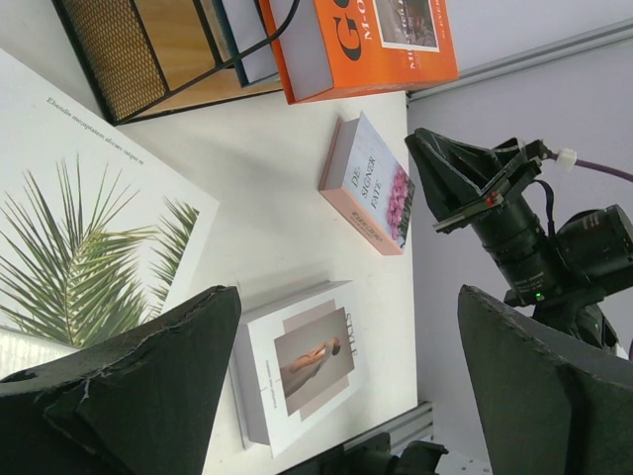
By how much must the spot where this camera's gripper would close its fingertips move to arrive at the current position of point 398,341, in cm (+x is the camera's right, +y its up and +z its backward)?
(14.8, -18.2, -66.9)

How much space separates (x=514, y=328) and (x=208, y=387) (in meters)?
0.084

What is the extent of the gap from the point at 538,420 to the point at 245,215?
0.480m

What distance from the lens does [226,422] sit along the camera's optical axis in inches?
19.00

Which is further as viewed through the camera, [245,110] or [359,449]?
[359,449]

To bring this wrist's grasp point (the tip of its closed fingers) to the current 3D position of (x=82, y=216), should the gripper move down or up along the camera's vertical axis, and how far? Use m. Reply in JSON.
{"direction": "up", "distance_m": 0.037}

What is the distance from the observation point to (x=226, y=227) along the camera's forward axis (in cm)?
51.1

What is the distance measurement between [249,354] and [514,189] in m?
0.320

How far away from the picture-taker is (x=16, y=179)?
0.314m

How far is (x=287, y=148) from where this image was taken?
615 mm

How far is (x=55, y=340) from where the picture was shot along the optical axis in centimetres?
32.4

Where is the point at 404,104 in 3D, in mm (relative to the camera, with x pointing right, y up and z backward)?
(199, 301, -961)

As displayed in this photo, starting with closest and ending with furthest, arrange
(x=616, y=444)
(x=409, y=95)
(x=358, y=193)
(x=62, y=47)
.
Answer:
(x=616, y=444)
(x=62, y=47)
(x=358, y=193)
(x=409, y=95)

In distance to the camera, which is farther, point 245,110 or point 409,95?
point 409,95

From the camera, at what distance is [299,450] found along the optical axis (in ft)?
1.875

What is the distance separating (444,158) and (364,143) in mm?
335

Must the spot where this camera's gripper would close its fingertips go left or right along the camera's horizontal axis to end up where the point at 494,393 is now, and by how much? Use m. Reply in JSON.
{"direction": "right", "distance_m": 0.036}

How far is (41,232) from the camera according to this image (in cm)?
32.2

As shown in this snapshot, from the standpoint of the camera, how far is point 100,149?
362 mm

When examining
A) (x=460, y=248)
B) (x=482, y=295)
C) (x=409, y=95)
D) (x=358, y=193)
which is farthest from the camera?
(x=409, y=95)

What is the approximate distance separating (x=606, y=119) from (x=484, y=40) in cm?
29.8

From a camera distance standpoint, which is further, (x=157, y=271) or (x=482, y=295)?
(x=157, y=271)

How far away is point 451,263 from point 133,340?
2.847 ft

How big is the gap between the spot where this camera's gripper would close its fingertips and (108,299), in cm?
27.3

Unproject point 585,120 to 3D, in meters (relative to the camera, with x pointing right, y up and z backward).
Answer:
(0.507, 0.222, -0.769)

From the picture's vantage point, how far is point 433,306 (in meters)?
0.914

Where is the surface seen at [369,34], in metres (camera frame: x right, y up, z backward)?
(0.040, 0.151, -0.318)
